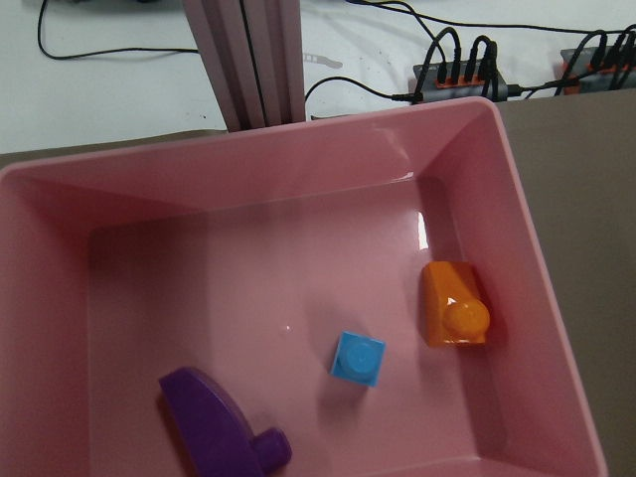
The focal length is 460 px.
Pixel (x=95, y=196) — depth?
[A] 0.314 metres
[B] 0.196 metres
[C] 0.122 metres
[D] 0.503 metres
[A]
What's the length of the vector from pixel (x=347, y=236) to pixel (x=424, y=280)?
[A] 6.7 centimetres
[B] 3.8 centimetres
[A]
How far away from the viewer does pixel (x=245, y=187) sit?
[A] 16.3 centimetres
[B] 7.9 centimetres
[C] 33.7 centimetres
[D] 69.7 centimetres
[C]
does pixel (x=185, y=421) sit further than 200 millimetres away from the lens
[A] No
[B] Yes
[B]
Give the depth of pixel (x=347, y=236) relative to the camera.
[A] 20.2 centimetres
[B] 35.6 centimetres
[B]
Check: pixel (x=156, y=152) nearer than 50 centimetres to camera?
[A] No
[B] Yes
[B]
